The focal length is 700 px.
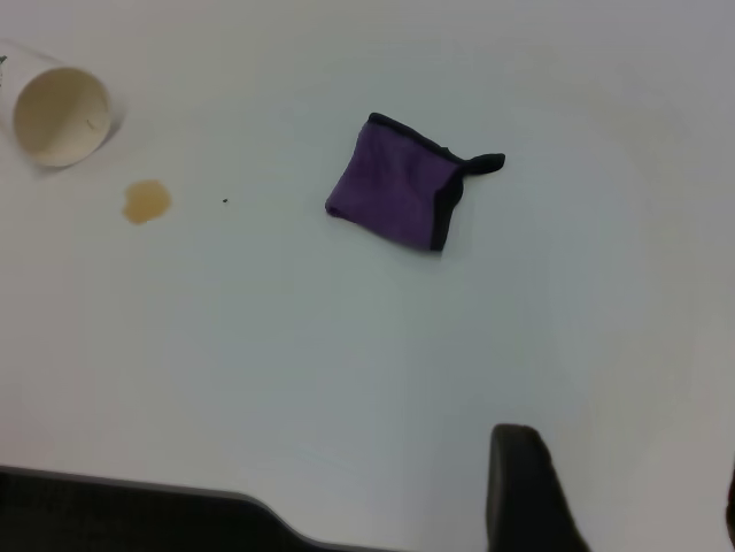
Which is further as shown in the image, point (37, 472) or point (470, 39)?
point (470, 39)

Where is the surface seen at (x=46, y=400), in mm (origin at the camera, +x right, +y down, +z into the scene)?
(-226, 85, 506)

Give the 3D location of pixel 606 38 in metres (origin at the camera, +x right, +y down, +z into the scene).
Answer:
(0.246, -0.244, 0.706)

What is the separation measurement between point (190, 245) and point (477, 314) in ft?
0.785

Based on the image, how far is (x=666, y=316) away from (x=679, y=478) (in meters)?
0.127

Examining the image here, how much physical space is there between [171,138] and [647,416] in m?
0.456

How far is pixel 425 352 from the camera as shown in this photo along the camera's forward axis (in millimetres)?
529

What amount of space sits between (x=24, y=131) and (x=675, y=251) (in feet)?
1.741

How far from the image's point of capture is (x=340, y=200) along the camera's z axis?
59.0 centimetres

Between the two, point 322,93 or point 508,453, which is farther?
point 322,93

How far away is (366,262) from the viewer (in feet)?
1.865

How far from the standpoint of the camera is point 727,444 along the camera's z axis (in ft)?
1.627

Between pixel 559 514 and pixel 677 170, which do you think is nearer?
pixel 559 514

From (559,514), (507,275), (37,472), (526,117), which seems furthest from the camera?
(526,117)

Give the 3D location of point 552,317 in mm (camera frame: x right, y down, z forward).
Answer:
(149, 28, 545)

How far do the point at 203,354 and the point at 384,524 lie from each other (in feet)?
0.593

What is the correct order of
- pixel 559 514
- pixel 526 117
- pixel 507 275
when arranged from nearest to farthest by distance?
1. pixel 559 514
2. pixel 507 275
3. pixel 526 117

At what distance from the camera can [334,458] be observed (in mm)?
488

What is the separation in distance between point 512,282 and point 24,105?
0.405 m

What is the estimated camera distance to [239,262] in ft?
1.859

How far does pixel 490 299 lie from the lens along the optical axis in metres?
0.553

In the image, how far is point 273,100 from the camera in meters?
0.658

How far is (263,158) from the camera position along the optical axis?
622 millimetres
